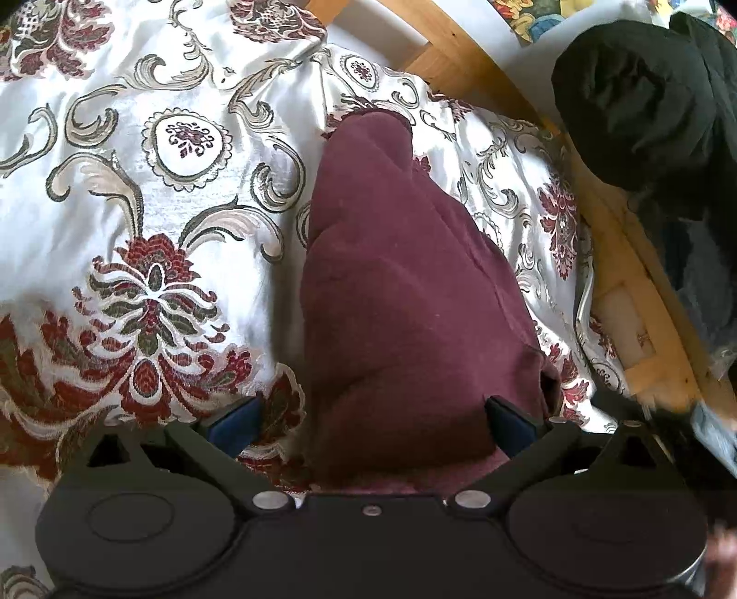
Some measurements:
the point at column 251, row 205 further from lens than the point at column 651, row 453
Return a boolean.
Answer:
true
Which is closer: the point at column 482, row 528, the point at column 593, row 108?
Answer:
the point at column 482, row 528
How far from the camera would you say the point at column 189, row 336 is?
Answer:
around 5.8 inches
What is the depth value of the point at column 242, row 237?
Answer:
around 7.5 inches
